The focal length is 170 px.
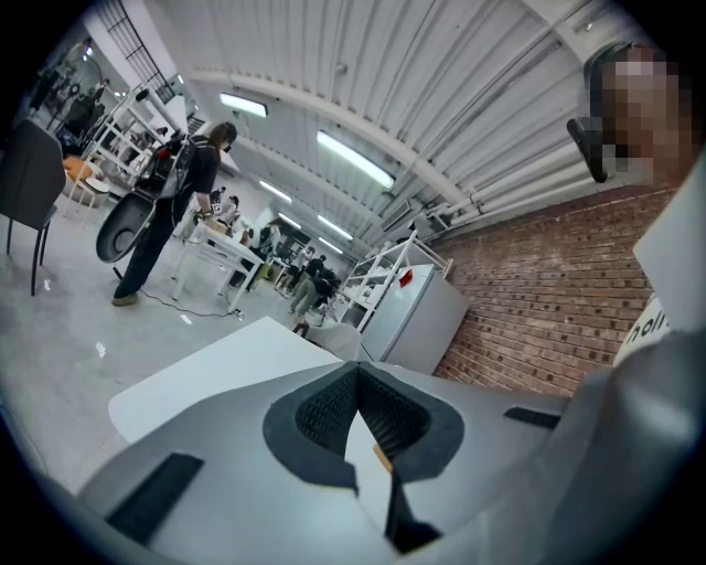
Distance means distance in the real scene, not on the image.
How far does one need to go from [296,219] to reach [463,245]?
14.345ft

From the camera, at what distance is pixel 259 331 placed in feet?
1.565

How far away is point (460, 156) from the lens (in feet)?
4.736

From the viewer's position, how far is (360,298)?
227.5 centimetres

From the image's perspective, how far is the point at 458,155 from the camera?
145.0 cm

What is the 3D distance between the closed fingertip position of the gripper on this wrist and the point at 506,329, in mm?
1389

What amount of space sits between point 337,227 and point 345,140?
98.39 inches

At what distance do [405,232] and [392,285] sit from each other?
169.1 centimetres

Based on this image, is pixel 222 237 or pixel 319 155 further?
pixel 319 155

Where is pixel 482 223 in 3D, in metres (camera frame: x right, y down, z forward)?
(1.591, -0.707, 1.729)

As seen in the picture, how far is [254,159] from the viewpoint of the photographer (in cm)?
367.3

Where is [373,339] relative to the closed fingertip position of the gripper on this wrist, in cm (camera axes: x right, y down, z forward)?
(14.4, 44.9, 124.2)

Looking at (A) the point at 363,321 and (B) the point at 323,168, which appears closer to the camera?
(A) the point at 363,321

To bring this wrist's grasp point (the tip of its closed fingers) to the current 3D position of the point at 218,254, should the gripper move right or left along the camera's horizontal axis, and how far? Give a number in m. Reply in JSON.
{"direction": "left", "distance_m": 1.610}

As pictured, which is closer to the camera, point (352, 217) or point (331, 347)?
point (331, 347)

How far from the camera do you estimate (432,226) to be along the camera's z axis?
7.837 ft

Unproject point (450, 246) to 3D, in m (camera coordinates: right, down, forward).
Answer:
(1.374, -0.481, 2.191)

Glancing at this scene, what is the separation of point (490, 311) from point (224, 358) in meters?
1.632

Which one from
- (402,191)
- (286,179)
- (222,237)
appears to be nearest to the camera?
(222,237)

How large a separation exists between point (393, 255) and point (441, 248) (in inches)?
31.24

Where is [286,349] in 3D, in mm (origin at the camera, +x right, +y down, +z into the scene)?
(-220, 222, 486)

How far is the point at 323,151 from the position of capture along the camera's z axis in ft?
8.512

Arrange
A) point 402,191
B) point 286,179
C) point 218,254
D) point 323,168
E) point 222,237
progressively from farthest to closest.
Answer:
point 286,179
point 323,168
point 402,191
point 218,254
point 222,237

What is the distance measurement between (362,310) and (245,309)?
175.0 cm

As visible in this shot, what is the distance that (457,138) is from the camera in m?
1.283

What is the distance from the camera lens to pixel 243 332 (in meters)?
0.406

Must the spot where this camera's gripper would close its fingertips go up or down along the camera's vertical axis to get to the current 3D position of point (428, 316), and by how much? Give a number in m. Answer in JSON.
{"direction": "down", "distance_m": 0.225}
